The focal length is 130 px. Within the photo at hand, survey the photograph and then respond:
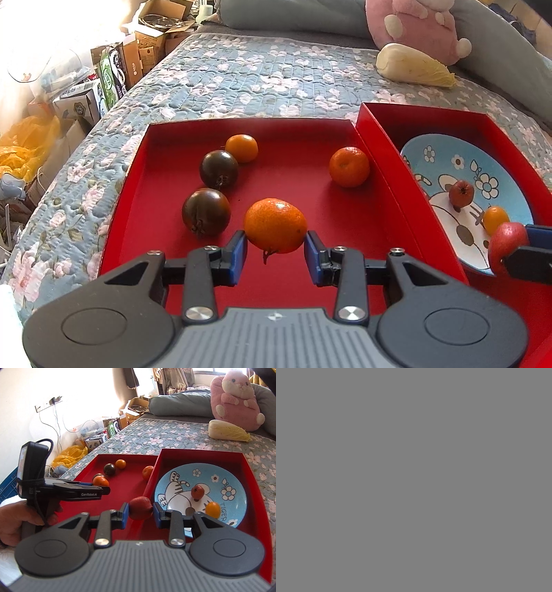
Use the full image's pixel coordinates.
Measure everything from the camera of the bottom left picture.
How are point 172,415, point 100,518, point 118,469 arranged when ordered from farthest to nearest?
point 172,415
point 118,469
point 100,518

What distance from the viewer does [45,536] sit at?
1.97 inches

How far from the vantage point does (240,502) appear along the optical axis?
20.0 cm

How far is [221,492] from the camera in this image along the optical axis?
0.251 m

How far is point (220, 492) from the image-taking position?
0.833 ft

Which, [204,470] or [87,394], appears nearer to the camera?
[204,470]

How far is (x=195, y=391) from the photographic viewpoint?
28.47 inches

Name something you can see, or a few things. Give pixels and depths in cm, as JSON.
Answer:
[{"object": "pink plush rabbit", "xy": [236, 399], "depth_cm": 40.5}, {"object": "red fruit", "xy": [140, 508], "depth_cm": 13.1}, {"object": "bed", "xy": [155, 437], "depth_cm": 54.8}, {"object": "cabbage", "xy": [228, 431], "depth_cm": 40.1}]

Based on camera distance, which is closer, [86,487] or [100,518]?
[100,518]

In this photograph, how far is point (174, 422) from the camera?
2.159 feet

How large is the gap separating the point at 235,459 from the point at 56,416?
149.7 cm

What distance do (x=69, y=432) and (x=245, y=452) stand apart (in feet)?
5.054

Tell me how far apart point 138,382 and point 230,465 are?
225.8 cm

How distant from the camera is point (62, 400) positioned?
1.044 meters

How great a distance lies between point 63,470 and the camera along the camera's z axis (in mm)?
958

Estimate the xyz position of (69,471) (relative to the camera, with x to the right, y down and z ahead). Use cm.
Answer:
(-28.6, -1.2, 46.9)

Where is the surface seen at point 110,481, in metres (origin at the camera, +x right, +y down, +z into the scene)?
(-0.085, 0.021, 0.367)

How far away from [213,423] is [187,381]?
1.960 metres
